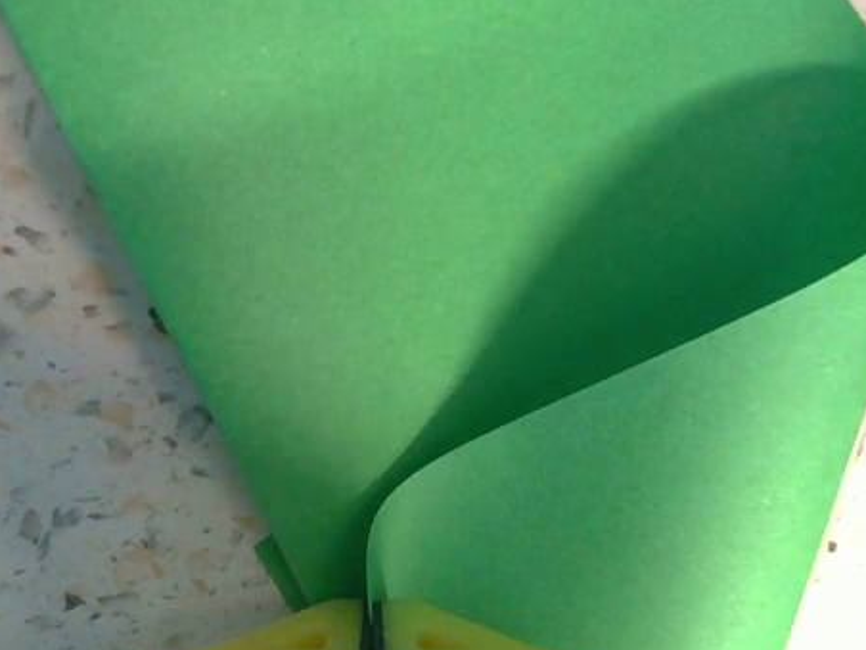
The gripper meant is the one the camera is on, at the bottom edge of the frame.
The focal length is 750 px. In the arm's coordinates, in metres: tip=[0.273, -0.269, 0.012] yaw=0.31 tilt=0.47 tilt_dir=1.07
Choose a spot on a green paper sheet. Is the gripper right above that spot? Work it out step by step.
Green paper sheet: pixel (516, 288)
Going straight down, the gripper lands at: (367, 631)
Offset right in the picture ≈ 0.019 m
Offset up in the picture ≈ 0.043 m
Picture right, in the arm's axes = (cos(yaw), sin(yaw)) = (cos(0.31), sin(0.31)) = (0.952, 0.305)
Picture up, in the arm's axes = (-sin(yaw), cos(yaw)) = (-0.305, 0.952)
Move = offset right · picture right + offset up · picture up = 0.019 · (0.952, 0.305) + 0.043 · (-0.305, 0.952) = (0.005, 0.047) m
Target = tip + move = (0.273, -0.269) + (0.005, 0.047) = (0.278, -0.222) m
Length of the move = √(0.005² + 0.047²) = 0.047 m
Lined up (within 0.02 m)? 0.047 ≥ 0.02, so no
